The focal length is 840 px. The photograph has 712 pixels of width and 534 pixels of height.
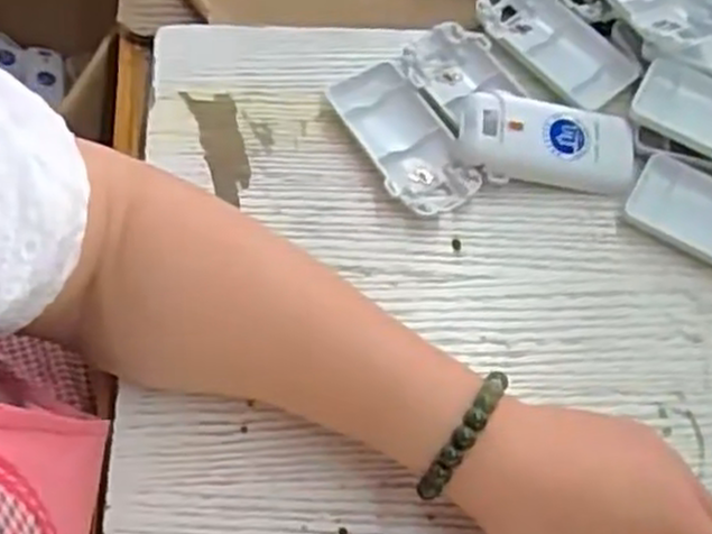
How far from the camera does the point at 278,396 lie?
0.366 meters

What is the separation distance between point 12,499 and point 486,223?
0.875 feet

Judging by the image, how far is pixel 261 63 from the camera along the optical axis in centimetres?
47.8

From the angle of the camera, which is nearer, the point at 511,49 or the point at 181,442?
the point at 181,442

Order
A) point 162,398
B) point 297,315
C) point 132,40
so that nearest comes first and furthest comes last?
point 297,315 < point 162,398 < point 132,40

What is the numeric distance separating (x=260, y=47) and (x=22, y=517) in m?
0.297

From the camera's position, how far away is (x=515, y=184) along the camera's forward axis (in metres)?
0.449

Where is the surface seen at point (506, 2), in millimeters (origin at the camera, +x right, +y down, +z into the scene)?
(88, -155, 496)

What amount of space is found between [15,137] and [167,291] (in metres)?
0.094

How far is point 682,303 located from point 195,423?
0.249m

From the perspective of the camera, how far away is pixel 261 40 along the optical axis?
48.5cm

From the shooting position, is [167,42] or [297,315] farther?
[167,42]

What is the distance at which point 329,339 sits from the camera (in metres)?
0.354

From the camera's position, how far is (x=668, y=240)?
0.438m

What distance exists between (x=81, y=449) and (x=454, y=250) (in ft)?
0.688

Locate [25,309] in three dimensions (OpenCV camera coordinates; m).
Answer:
(-0.121, 0.015, 0.302)

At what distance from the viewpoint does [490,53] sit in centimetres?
47.4

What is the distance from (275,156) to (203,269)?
116 mm

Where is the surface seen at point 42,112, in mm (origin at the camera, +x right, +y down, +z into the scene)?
(-117, -58, 310)

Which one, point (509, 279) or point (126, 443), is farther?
point (509, 279)

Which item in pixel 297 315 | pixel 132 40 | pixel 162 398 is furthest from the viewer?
pixel 132 40

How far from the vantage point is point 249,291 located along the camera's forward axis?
0.359m

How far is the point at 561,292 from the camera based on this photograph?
43.1 centimetres
